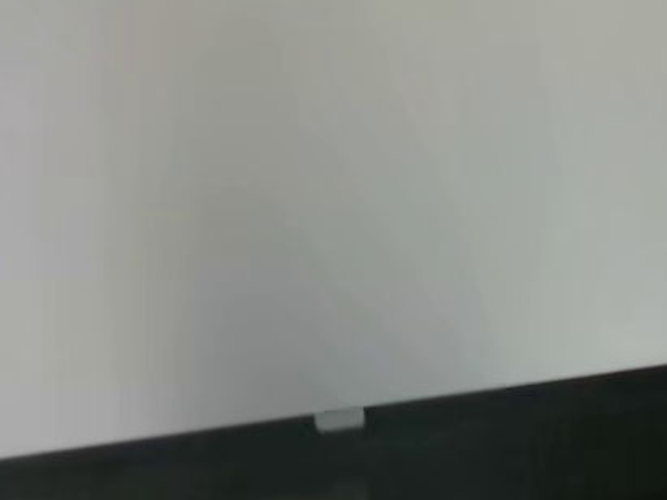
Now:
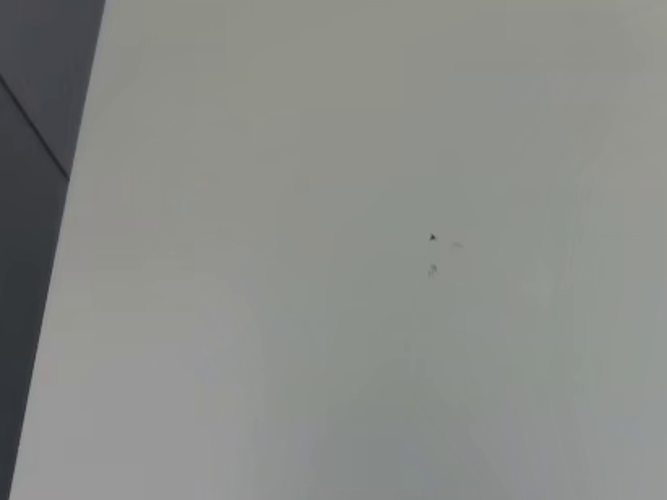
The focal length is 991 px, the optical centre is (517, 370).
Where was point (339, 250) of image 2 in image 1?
out of view
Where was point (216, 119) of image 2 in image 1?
out of view
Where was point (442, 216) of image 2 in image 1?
out of view
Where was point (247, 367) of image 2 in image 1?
[65, 108]
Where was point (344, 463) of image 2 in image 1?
[203, 218]
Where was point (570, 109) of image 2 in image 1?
out of view
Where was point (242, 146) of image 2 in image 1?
out of view
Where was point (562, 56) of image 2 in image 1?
out of view
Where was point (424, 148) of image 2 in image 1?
out of view
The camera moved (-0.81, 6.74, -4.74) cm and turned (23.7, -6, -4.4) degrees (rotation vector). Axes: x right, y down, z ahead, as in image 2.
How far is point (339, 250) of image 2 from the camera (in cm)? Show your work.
In image 1: out of view, so can't triangulate
Estimated depth ≈ 57.2 cm
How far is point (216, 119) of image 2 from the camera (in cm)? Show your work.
In image 1: out of view, so can't triangulate
Estimated depth ≈ 61.9 cm
